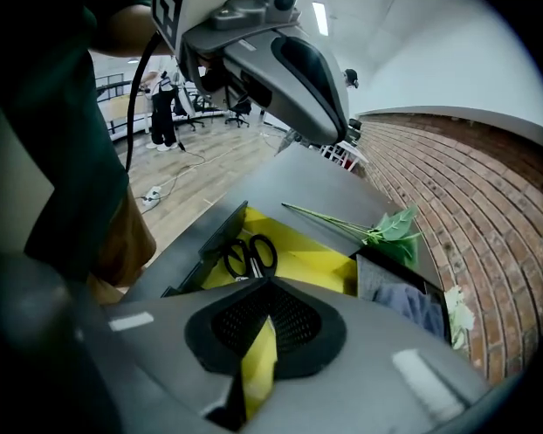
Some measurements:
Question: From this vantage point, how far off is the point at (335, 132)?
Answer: 0.075 m

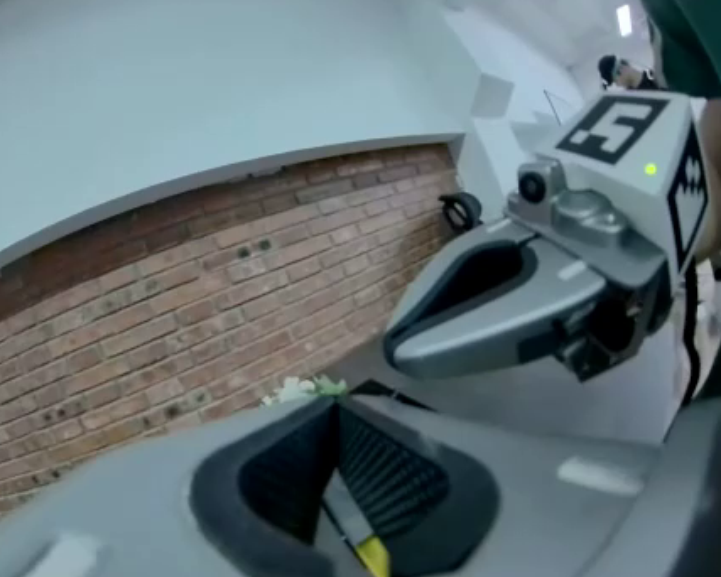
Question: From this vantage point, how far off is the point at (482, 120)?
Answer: 1.111 m

